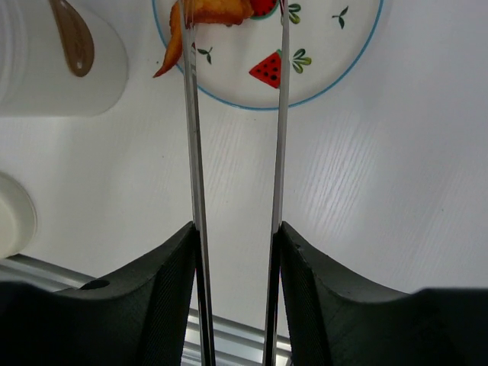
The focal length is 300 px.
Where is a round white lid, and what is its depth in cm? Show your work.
Location: (17, 213)
Endpoints: (18, 184), (18, 252)
Size in pixels = 252 − 184 = 68 px
Physical size ≈ 8.3 cm
Distance = focal length × physical size / size in pixels = 300 × 8.3 / 68 = 36.6 cm
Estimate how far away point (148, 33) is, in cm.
29.6
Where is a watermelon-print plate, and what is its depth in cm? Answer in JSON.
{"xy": [331, 30], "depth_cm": 27.5}
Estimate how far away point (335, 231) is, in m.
0.33
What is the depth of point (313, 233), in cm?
33.1
